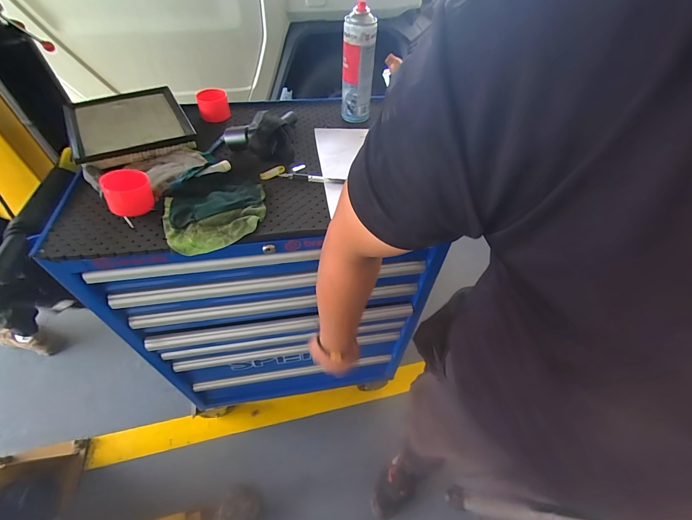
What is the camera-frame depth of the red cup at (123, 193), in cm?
52.5
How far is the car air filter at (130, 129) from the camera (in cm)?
66.5
